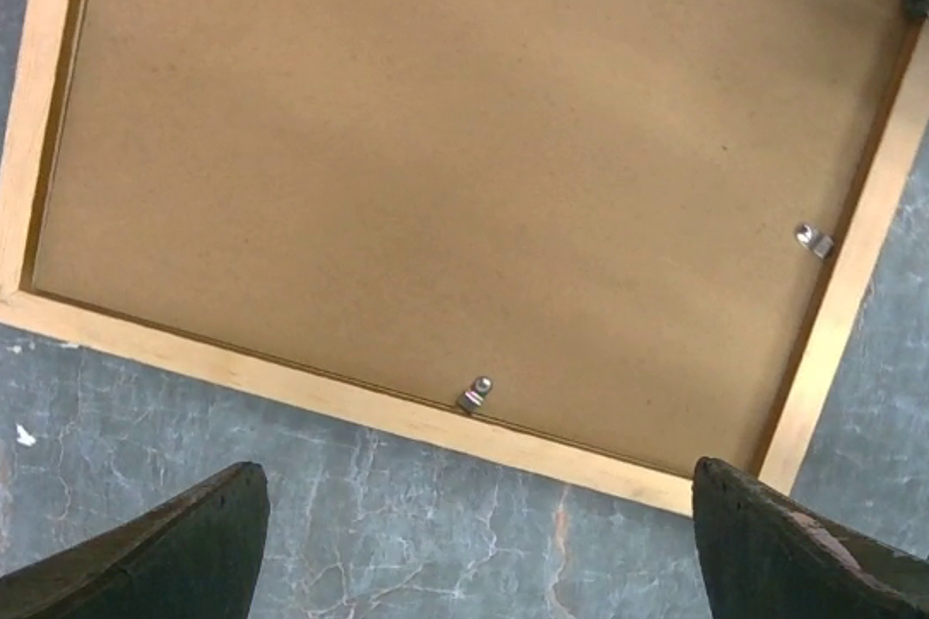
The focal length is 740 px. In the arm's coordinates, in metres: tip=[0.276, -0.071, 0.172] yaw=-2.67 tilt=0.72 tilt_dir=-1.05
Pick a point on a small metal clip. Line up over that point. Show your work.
Small metal clip: at (481, 385)
Where the gripper would land: (498, 370)
Error right in the image ≈ -0.008 m
Error up in the image ≈ -0.006 m
Image right, in the arm's axes = (cos(yaw), sin(yaw)) = (cos(-2.67), sin(-2.67)) = (-0.891, -0.454)
Image up, in the arm's axes = (-sin(yaw), cos(yaw)) = (0.454, -0.891)
Move = error right * image right + error up * image up = -0.008 * (-0.891, -0.454) + (-0.006) * (0.454, -0.891) = (0.004, 0.009) m
New position = tip + move = (0.276, -0.071) + (0.004, 0.009) = (0.280, -0.062) m
Distance to move = sqrt(0.004^2 + 0.009^2) = 0.010 m
Already lined up (within 0.02 m)? 0.010 < 0.02, so yes
